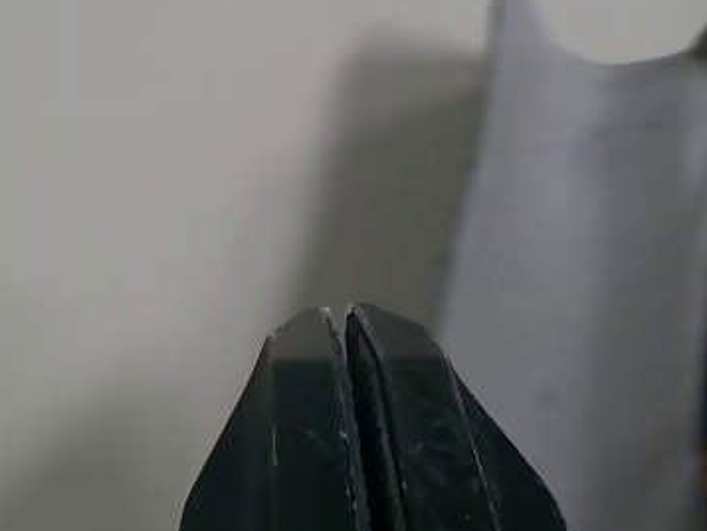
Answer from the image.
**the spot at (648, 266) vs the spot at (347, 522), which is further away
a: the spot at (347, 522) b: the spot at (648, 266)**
b

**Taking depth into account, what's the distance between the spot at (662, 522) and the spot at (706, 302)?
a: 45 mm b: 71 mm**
a

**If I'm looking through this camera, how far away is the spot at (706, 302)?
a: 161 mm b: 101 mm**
a

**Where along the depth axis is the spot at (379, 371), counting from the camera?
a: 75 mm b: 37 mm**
a

